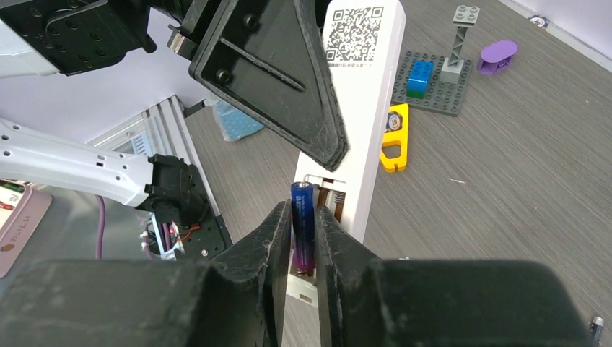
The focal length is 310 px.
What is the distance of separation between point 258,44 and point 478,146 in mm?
478

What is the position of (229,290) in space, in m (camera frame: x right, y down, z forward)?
(-0.011, 0.016, 0.044)

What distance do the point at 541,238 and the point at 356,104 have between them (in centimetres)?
44.8

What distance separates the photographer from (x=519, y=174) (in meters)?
0.483

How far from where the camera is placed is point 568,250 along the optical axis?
16.77 inches

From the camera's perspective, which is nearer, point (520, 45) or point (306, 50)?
point (306, 50)

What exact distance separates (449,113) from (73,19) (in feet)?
1.752

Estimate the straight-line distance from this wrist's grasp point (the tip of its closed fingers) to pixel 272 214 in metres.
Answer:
0.026

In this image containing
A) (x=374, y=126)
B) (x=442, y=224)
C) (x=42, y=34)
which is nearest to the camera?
(x=374, y=126)

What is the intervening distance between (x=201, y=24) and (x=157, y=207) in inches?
14.28

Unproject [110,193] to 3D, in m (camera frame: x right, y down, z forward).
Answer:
(-0.265, 0.025, 0.416)

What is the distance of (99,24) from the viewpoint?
0.664 ft

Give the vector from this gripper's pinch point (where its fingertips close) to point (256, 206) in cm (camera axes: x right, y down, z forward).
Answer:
(-8.9, 4.0, 41.1)

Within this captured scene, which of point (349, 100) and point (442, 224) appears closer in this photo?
point (349, 100)

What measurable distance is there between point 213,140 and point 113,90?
241mm

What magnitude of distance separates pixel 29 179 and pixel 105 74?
0.342 metres

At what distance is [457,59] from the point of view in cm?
53.7

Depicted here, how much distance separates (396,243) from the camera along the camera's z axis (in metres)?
0.481

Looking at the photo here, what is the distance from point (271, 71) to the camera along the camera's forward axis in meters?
0.149

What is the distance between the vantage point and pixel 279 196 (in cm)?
55.9

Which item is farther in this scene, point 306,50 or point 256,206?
point 256,206

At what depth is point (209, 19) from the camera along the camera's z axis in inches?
6.06

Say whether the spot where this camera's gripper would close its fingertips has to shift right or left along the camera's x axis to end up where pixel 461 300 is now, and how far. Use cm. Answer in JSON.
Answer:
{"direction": "right", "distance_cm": 1.9}

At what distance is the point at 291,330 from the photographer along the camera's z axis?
1.507 feet

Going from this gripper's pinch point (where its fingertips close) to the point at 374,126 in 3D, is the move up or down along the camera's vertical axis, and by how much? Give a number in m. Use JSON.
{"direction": "up", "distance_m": 0.038}

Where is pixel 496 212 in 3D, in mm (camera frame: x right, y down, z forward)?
(284, 57, 468)

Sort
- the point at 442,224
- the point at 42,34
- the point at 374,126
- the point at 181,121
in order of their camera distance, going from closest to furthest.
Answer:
the point at 374,126 < the point at 42,34 < the point at 442,224 < the point at 181,121
